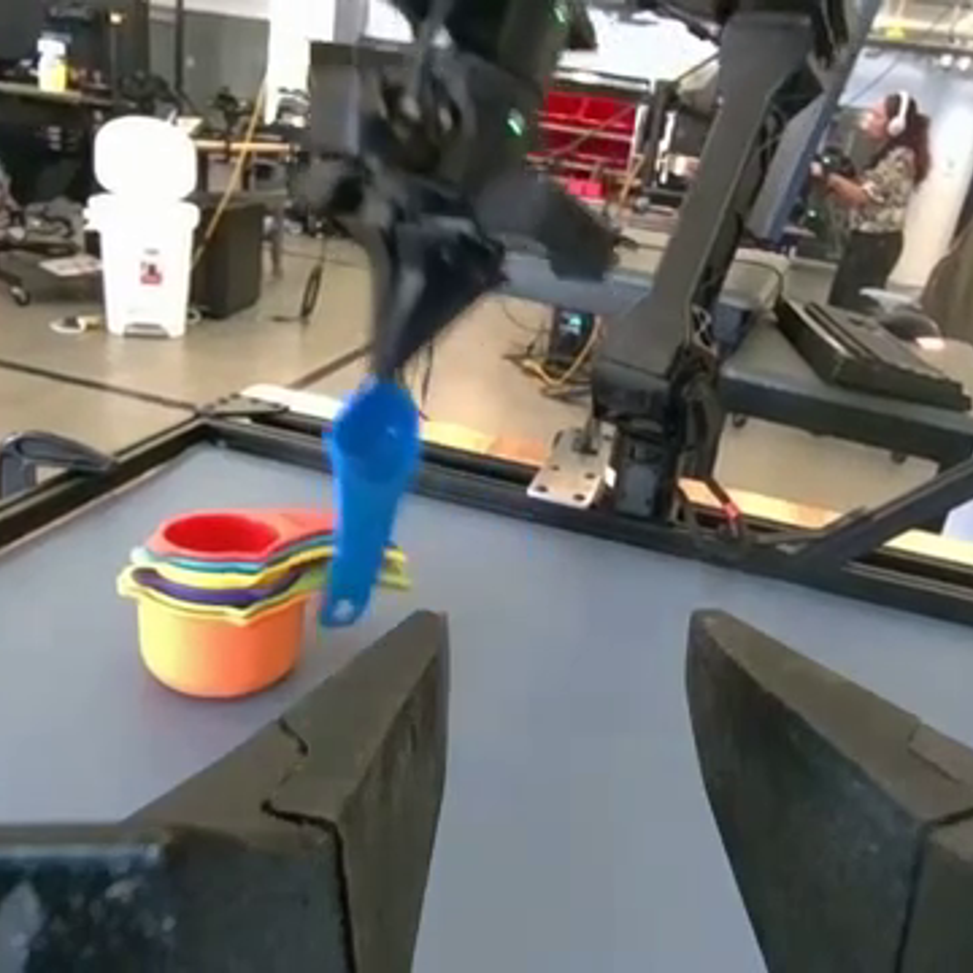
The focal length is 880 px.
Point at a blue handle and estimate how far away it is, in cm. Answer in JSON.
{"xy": [371, 436], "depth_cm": 43.1}
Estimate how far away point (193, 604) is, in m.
0.40
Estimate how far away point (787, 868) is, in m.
0.08
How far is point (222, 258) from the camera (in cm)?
442.9
